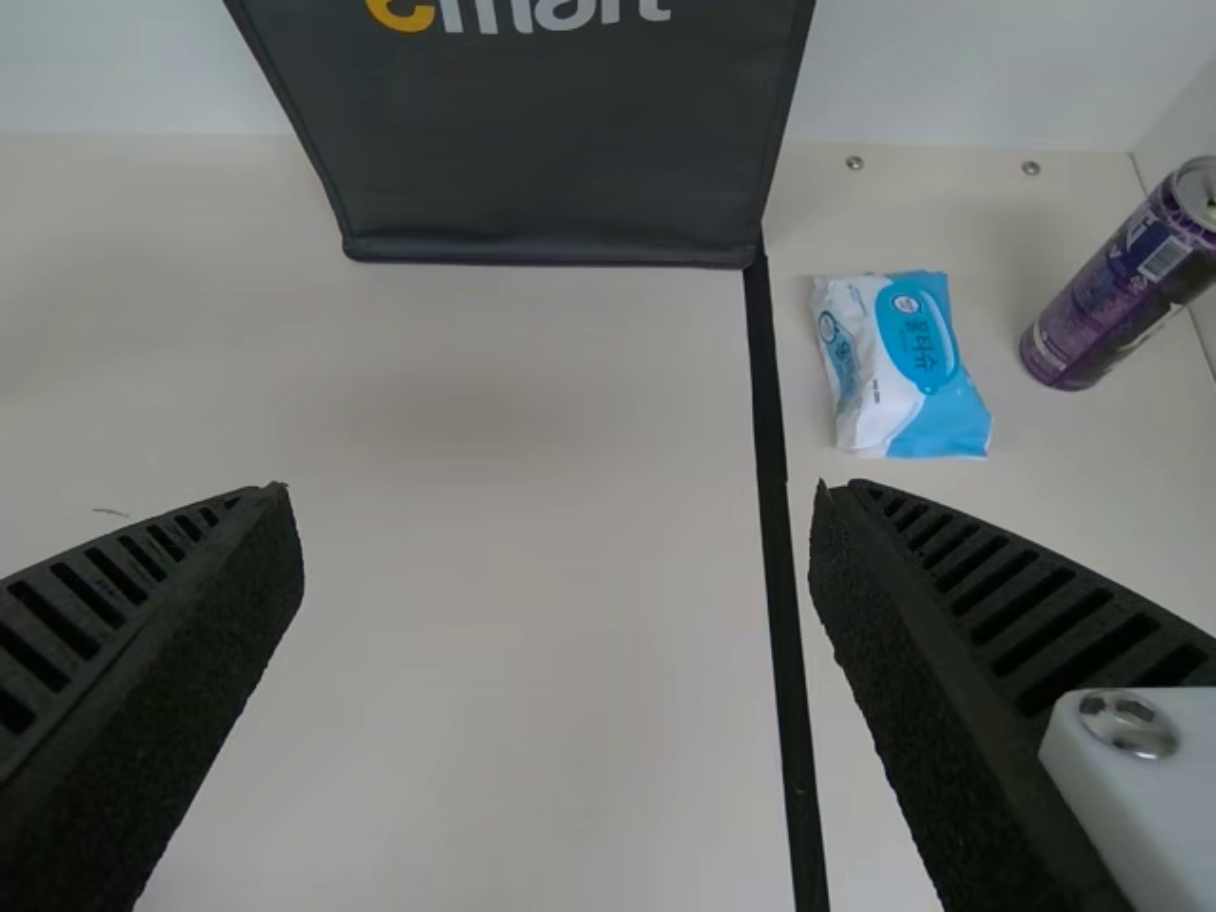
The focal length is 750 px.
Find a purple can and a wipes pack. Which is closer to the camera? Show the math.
Purple can: at (1154, 266), depth ≈ 39.7 cm
Wipes pack: at (909, 403), depth ≈ 43.8 cm
Comparison: 39.7 < 43.8
Answer: purple can
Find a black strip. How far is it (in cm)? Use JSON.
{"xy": [762, 342], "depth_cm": 51.5}
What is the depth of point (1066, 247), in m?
0.556
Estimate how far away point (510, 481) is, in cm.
46.9
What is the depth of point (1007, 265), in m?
0.548
